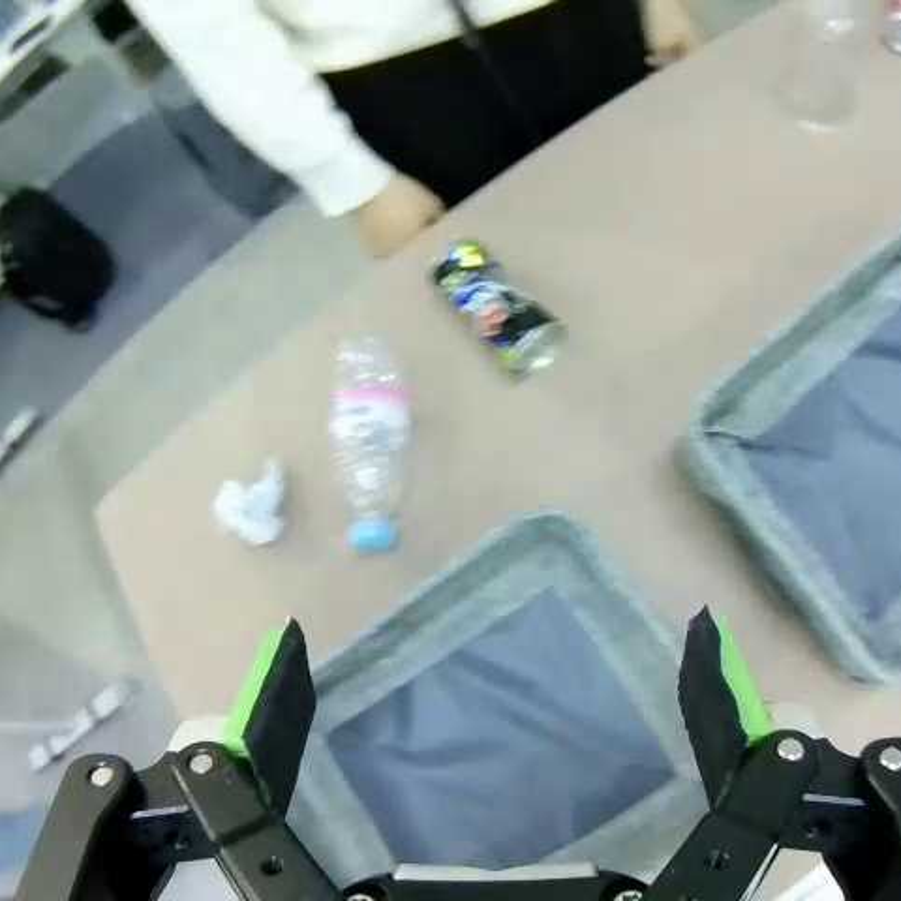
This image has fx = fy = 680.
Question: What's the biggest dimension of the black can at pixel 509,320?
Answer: It comes to about 11.5cm.

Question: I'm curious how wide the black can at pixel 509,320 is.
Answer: 4.4cm wide.

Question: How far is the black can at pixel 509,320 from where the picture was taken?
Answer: It's about 48.2cm away.

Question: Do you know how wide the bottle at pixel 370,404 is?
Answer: I'd say 5.4cm.

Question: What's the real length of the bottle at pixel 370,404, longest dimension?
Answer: 16.4cm or so.

